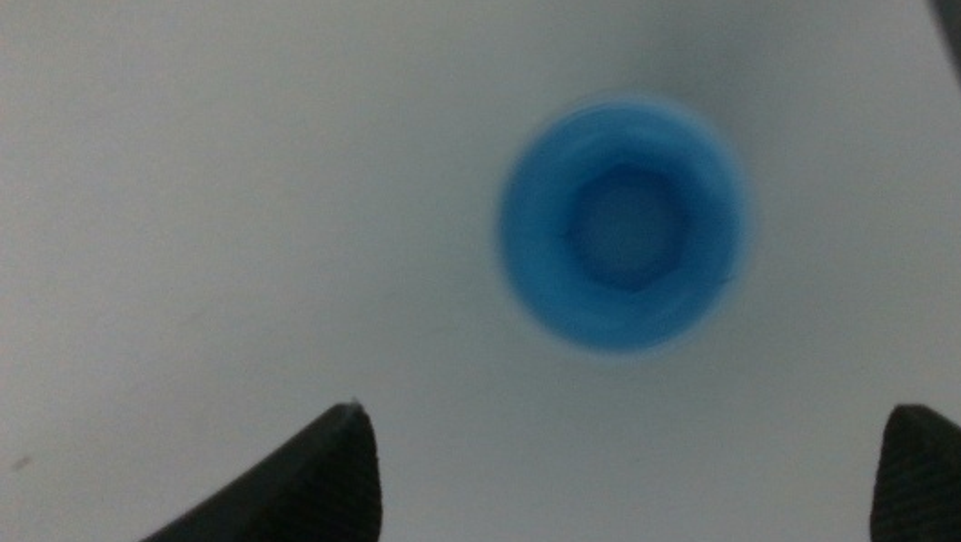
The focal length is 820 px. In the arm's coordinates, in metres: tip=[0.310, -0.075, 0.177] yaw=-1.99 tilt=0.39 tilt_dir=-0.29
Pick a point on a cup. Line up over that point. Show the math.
Cup: pixel (622, 226)
Where the gripper would land: (623, 360)
Gap right in the image ~ 0.000 m
Gap up in the image ~ 0.050 m
Image right, in the arm's axes = (cos(yaw), sin(yaw)) = (cos(-1.99), sin(-1.99)) = (-0.407, -0.913)
Image up, in the arm's axes = (-sin(yaw), cos(yaw)) = (0.913, -0.407)
Move = gap right * image right + gap up * image up = 0.000 * (-0.407, -0.913) + 0.050 * (0.913, -0.407) = (0.046, -0.020) m
Goal = tip + move = (0.310, -0.075) + (0.046, -0.020) = (0.356, -0.095) m
Length of the move = sqrt(0.046**2 + (-0.020)**2) = 0.050 m
Already lined up (within 0.02 m)? 0.050 >= 0.02, so no
